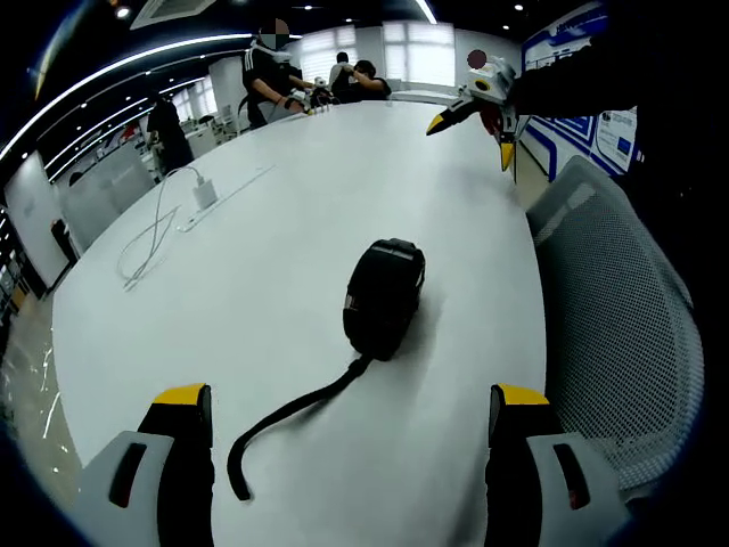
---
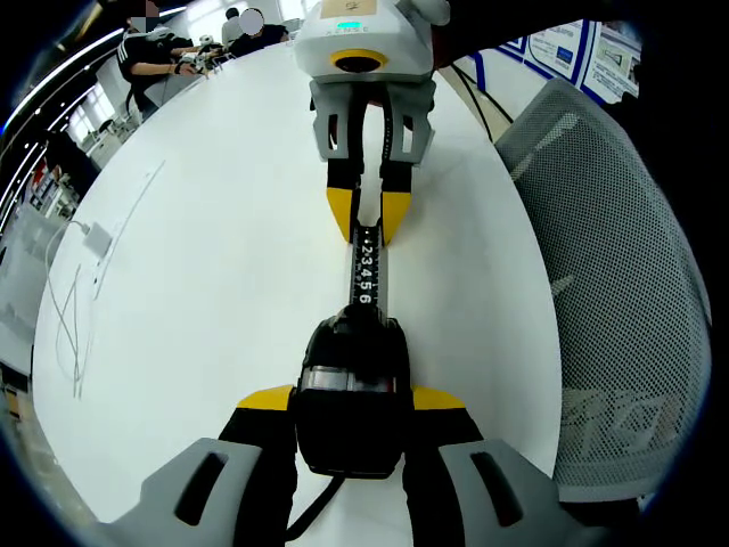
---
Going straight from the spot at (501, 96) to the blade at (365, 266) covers two hundred eighty-three centimetres.
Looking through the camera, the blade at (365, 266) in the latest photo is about nineteen centimetres away.
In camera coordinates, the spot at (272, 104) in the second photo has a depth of thirty-five centimetres.
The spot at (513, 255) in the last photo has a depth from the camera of nineteen centimetres.
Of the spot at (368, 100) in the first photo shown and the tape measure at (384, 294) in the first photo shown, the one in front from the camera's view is the tape measure at (384, 294) in the first photo shown.
